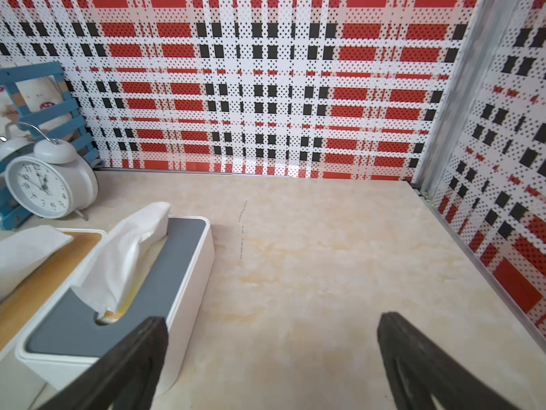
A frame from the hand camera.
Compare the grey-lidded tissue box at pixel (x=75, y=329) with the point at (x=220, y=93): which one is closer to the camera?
The grey-lidded tissue box at pixel (x=75, y=329)
